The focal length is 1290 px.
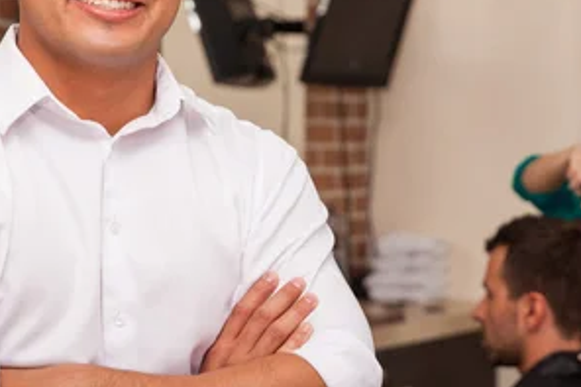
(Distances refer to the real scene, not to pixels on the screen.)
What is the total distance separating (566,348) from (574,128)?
1.31 metres

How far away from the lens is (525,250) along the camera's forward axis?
2667mm

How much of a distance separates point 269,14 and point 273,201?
86.3 inches

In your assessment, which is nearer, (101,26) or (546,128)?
(101,26)

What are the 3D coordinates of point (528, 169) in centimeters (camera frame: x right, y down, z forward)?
(56, -6, 302)

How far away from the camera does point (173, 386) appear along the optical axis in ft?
4.37

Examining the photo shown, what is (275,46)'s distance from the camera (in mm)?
3858

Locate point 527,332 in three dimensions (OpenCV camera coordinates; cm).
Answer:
(48, 29, 261)

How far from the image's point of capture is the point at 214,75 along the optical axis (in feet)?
10.8

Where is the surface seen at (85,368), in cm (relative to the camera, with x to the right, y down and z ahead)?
(-21, 18, 132)

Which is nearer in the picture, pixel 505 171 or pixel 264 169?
pixel 264 169

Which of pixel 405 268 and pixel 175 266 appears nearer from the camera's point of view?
pixel 175 266

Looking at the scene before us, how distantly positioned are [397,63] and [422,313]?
2.86 ft

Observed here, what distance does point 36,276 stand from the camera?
4.51 feet

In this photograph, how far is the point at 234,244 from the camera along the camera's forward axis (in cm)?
150

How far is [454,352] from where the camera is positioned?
3696mm

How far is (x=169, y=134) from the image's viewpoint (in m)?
1.51

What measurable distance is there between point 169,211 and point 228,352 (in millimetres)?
174

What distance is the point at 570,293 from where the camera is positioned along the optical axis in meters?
2.60

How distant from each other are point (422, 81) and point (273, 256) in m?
2.72

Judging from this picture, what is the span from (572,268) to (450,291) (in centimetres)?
150
